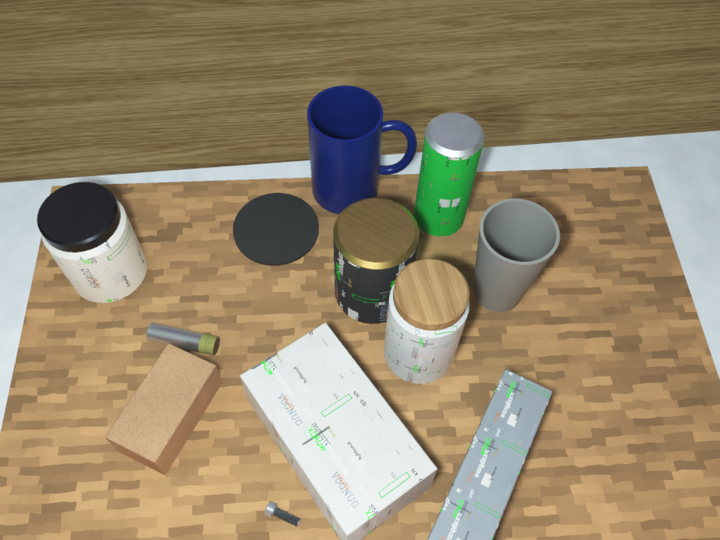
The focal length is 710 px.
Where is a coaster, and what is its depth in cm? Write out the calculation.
Location: (275, 229)
Edge pixels: (232, 229), (318, 229)
Span in pixels = 318 − 232 = 86 px
True span ≈ 8.8 cm
Distance from the camera = focal length × true span / span in pixels = 710 × 8.8 / 86 = 72.7 cm
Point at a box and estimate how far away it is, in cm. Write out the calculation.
Location: (165, 409)
Edge pixels: (133, 458), (196, 356)
Span in pixels = √((196 − 133)² + (458 − 356)²) = 120 px
True span ≈ 9.7 cm
Distance from the camera = focal length × true span / span in pixels = 710 × 9.7 / 120 = 57.4 cm
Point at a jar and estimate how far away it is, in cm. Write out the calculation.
Location: (425, 319)
Edge pixels: (388, 309), (461, 332)
Span in pixels = √((461 − 388)² + (332 − 309)²) = 77 px
True span ≈ 6.2 cm
Distance from the camera = focal length × true span / span in pixels = 710 × 6.2 / 77 = 57.2 cm
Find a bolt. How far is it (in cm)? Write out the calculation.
Location: (281, 514)
Edge pixels: (266, 507), (299, 523)
Span in pixels = √((299 − 266)² + (523 − 507)²) = 37 px
True span ≈ 3.1 cm
Distance from the camera = focal length × true span / span in pixels = 710 × 3.1 / 37 = 59.5 cm
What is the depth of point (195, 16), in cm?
183.1
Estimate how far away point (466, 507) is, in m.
0.558
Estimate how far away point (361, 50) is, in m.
1.777
